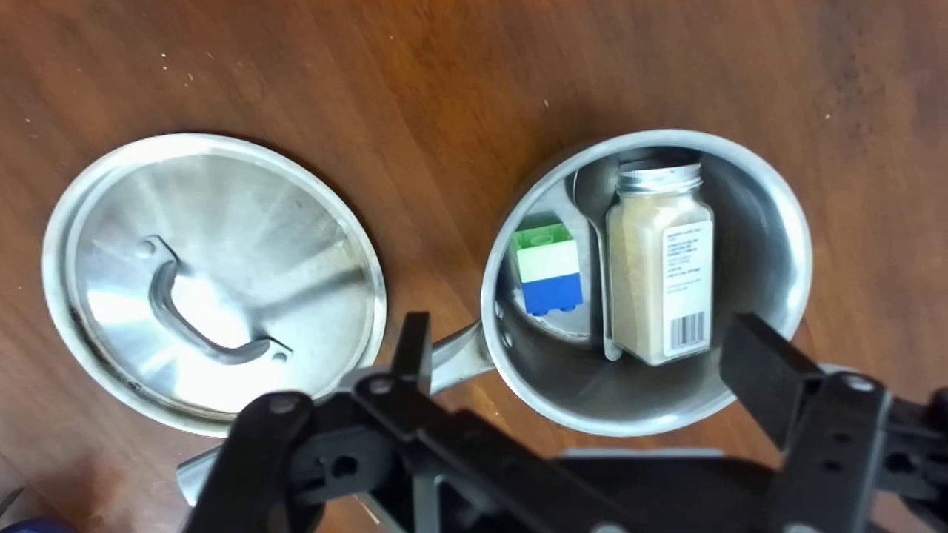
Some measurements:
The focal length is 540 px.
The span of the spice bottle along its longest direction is 10 cm.
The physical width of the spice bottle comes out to 5 cm.
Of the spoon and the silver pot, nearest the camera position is the silver pot.
